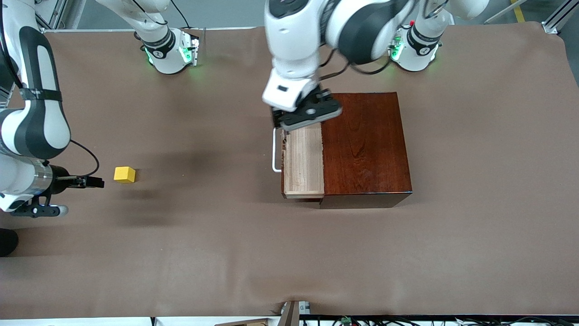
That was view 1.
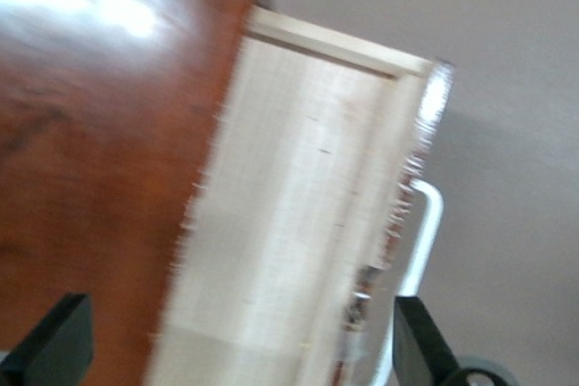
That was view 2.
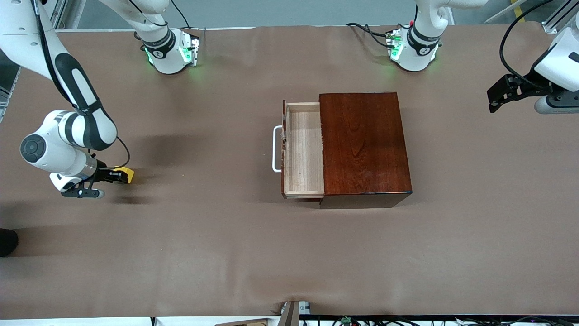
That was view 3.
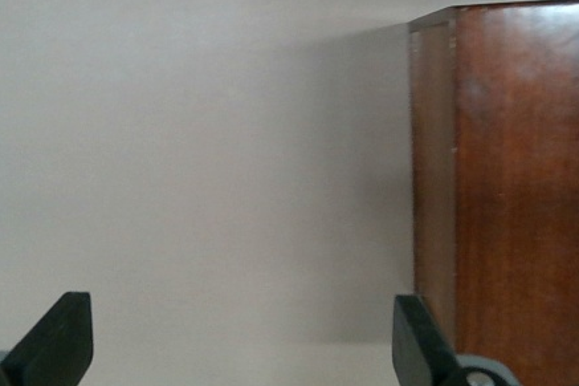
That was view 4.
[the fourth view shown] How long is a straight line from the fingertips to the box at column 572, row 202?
Something like 34.6 cm.
